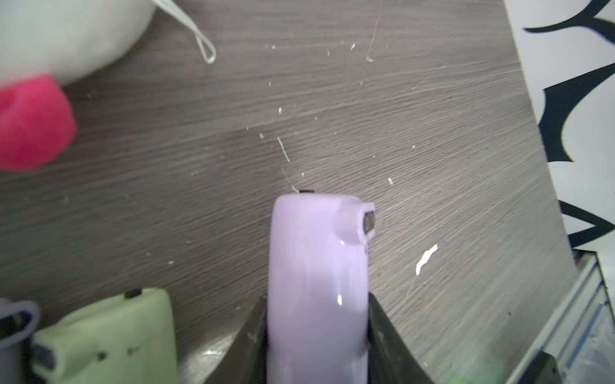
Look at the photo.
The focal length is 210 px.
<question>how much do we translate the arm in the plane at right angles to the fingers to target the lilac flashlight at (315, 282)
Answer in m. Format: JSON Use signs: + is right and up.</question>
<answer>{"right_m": 0.001, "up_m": 0.032}</answer>
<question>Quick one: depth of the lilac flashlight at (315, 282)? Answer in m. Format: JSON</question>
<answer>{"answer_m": 0.067}</answer>
